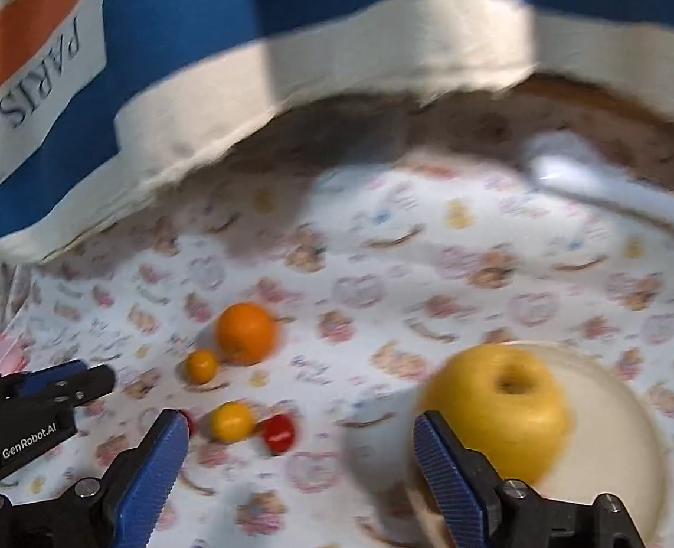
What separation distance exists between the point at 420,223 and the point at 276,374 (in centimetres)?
16.3

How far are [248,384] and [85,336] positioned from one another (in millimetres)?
233

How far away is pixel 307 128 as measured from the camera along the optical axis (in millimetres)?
255

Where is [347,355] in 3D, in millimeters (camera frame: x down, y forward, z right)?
(66, 292, 9)

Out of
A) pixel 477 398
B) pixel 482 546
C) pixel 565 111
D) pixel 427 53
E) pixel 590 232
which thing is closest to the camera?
pixel 482 546

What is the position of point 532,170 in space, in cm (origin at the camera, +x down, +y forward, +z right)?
(-7.1, 20.8, 12.9)

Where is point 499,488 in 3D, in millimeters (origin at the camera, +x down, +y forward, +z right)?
(49, 70, 41)

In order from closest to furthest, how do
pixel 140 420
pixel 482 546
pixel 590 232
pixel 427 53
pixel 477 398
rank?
pixel 482 546, pixel 427 53, pixel 477 398, pixel 590 232, pixel 140 420

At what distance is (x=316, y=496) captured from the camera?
0.622 ft

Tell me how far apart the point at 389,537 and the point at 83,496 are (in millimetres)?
172

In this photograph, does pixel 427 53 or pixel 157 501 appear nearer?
pixel 157 501

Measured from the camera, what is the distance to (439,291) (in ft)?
0.826

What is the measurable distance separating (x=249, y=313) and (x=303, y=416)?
9.1 cm

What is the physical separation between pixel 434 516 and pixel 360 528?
46 mm

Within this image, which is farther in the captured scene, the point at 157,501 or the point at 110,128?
the point at 110,128

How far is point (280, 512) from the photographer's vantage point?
0.591 ft

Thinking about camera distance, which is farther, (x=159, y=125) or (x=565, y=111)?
(x=565, y=111)

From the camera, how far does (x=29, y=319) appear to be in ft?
1.225

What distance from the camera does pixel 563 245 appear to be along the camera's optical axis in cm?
20.6

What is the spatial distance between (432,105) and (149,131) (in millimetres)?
254

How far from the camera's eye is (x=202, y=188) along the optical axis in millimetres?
269

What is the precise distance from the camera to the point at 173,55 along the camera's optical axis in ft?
0.433

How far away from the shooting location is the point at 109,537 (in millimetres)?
50
